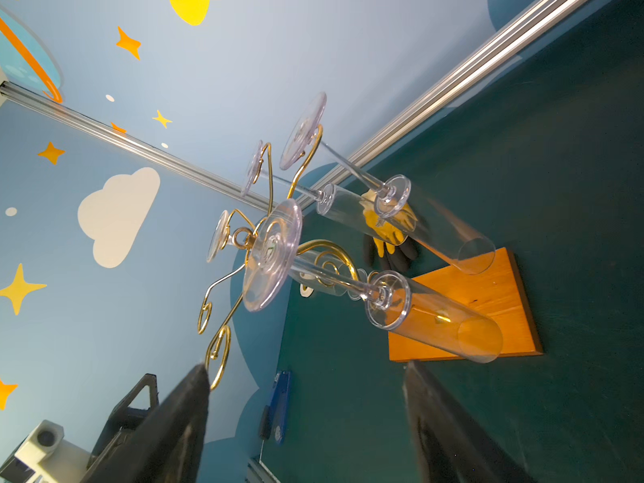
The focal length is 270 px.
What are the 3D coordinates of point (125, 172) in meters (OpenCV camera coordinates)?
(-0.616, -0.202, 0.786)

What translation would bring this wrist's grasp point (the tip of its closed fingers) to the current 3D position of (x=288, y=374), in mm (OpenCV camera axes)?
(-86, 292, 660)

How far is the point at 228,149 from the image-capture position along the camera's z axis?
77.9 centimetres

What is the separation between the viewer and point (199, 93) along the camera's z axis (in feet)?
1.979

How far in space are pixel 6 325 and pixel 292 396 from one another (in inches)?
27.25

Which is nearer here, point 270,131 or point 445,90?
point 445,90

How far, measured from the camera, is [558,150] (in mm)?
376

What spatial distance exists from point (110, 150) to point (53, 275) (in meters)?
0.369

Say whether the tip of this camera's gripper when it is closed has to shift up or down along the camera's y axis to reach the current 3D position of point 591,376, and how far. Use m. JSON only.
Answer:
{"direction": "down", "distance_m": 0.079}

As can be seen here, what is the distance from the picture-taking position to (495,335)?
335mm

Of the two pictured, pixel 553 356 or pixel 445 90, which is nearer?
pixel 553 356

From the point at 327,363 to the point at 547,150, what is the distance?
1.782ft

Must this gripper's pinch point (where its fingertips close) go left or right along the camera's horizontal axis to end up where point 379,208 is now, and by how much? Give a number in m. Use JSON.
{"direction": "right", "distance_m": 0.066}

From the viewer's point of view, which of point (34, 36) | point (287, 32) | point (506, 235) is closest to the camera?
point (506, 235)

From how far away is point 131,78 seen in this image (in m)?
0.587

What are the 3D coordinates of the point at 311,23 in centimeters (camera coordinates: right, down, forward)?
(-1.9, -35.6, 44.4)

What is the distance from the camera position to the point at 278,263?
0.530 ft

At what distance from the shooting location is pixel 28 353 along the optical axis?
599mm

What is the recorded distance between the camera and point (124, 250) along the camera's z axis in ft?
2.446

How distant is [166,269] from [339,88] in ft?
2.235

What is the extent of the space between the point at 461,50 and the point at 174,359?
3.123ft

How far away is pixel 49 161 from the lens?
2.245 feet

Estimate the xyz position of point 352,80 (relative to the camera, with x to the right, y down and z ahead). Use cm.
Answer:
(6.0, -30.7, 53.4)

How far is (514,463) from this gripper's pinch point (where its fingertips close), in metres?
0.059

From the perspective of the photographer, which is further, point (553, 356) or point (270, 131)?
point (270, 131)

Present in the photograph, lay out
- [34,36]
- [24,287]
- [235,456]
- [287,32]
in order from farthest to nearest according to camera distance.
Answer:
1. [235,456]
2. [24,287]
3. [34,36]
4. [287,32]
